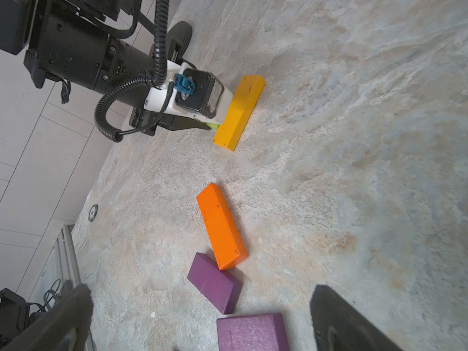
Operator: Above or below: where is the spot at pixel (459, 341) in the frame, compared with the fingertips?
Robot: Below.
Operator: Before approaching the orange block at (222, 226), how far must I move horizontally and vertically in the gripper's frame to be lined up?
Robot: Right: 21 millimetres / down: 76 millimetres.
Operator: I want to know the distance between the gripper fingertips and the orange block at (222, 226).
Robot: Approximately 150 millimetres.
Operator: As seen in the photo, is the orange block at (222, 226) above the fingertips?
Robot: Yes.
